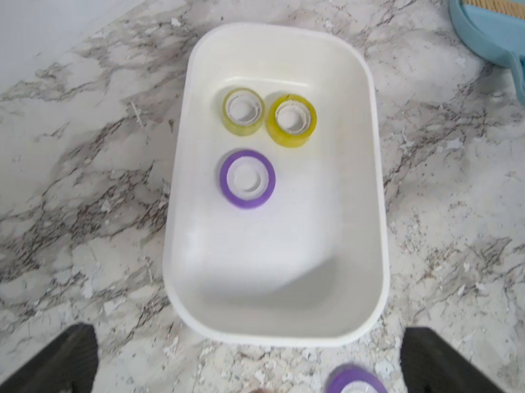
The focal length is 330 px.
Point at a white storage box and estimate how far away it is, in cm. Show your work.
Pixel: (380, 212)
Endpoints: (269, 346), (297, 28)
Apparent span = √((297 - 269)² + (346 - 28)²) = 319 px
True span ≈ 23.8 cm
Distance = focal length × true span / apparent span = 330 × 23.8 / 319 = 24.6 cm
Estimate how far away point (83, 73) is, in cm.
32.5
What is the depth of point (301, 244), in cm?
29.3
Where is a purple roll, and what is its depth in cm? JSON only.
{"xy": [248, 179], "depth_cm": 30.4}
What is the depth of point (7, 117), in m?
0.30
